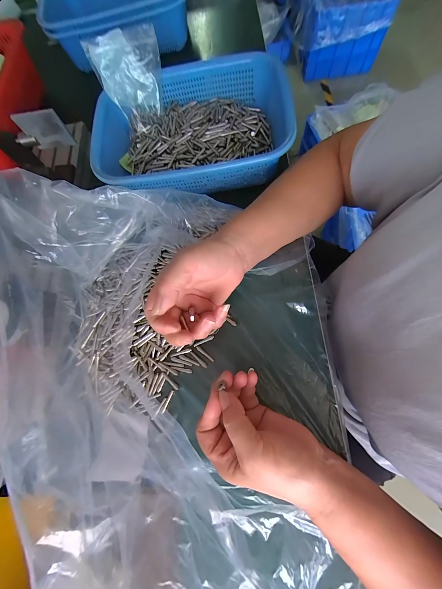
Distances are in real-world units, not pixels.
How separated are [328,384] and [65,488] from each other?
0.312m

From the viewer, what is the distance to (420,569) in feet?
0.622

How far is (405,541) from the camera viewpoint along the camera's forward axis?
0.200 m

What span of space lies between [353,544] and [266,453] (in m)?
0.100

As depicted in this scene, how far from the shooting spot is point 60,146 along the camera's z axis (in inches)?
14.53

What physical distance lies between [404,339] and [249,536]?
22.0 cm

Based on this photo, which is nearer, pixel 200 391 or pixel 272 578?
pixel 272 578

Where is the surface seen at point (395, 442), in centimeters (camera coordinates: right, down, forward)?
(14.8, 12.5, 19.9)

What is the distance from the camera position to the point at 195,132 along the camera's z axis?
38.3 cm

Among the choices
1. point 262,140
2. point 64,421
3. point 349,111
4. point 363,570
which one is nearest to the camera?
point 363,570

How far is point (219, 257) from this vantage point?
0.230m

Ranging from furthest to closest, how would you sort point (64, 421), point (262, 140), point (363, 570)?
point (262, 140)
point (64, 421)
point (363, 570)

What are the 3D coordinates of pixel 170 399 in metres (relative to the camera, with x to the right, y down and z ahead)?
(-0.064, 0.133, 0.297)

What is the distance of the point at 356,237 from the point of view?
0.789m

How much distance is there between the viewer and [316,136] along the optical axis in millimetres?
1139

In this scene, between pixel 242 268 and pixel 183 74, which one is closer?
pixel 242 268

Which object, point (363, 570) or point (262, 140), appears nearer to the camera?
point (363, 570)

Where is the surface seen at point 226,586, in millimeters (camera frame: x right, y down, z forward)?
(4, 230, 185)

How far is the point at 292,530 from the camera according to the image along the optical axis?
219 mm

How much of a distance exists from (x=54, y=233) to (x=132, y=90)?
310 millimetres

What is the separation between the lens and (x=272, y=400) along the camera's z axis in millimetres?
282

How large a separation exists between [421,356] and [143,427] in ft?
0.975

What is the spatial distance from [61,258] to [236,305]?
0.200m
